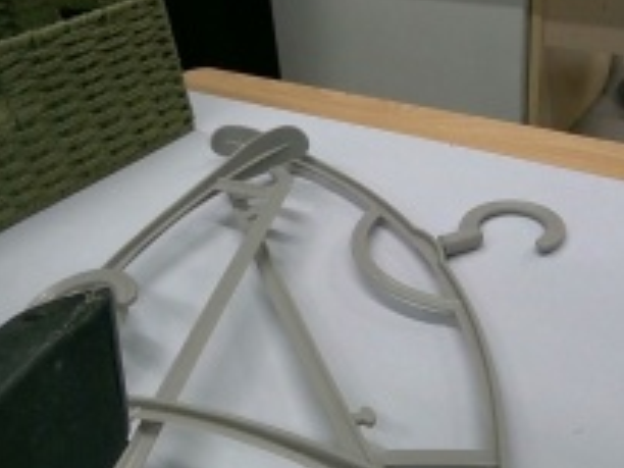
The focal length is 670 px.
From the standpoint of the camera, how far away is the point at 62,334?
0.260 feet

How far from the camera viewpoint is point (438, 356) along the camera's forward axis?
330 millimetres

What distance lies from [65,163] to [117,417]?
0.473m

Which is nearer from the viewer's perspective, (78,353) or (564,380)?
(78,353)

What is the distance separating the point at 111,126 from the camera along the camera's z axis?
1.802ft

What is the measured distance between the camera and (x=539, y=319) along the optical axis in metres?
0.339

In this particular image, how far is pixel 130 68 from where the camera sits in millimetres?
549

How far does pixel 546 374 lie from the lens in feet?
1.010

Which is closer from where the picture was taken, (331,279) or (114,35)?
(331,279)

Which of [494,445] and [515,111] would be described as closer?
[494,445]

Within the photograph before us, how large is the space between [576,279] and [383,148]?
21.3 cm

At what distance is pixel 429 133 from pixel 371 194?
134 millimetres

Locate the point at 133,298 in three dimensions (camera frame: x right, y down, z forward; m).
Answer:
(-0.104, 0.038, 0.403)

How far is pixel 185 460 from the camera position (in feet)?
0.988

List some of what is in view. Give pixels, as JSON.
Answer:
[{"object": "hangers", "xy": [255, 145]}]

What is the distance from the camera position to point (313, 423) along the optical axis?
0.307 m

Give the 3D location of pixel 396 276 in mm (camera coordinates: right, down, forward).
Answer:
(50, 26, 390)

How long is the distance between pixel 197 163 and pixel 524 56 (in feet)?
3.827
